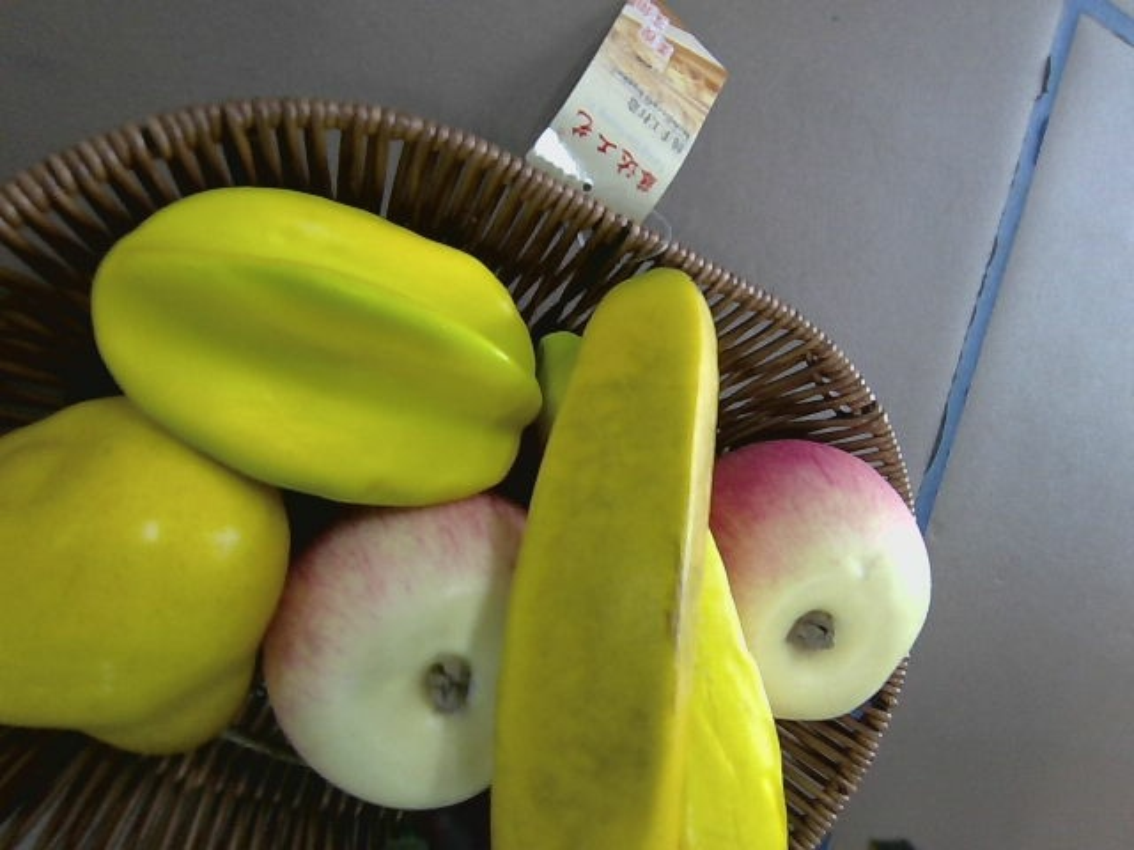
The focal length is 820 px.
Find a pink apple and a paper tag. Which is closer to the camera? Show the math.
Pink apple: pixel (821, 544), depth ≈ 21.8 cm
Paper tag: pixel (624, 131), depth ≈ 25.6 cm
Comparison: 21.8 < 25.6
Closer to the camera: pink apple
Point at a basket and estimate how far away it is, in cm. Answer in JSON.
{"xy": [73, 792], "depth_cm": 21.1}
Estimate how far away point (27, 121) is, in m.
0.20
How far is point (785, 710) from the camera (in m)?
0.23
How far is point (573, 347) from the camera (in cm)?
23.7
